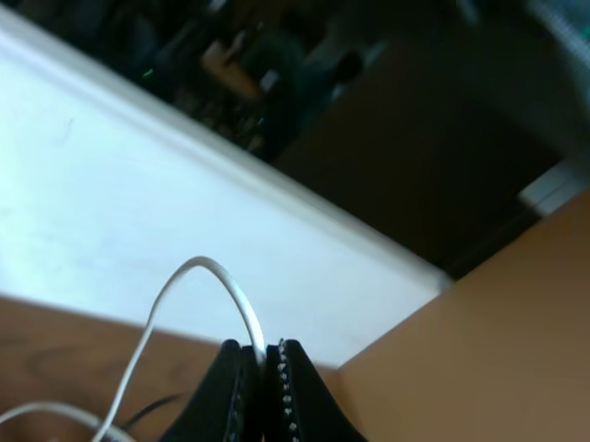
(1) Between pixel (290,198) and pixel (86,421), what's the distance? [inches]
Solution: Looks like 17.4in.
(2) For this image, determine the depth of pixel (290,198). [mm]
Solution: It's about 638mm away.
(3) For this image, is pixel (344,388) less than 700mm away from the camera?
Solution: Nope
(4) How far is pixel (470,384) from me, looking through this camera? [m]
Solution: 0.904m.
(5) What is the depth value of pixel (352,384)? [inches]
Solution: Looks like 43.1in.
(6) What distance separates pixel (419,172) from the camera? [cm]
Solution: It's roughly 82.7cm from the lens.
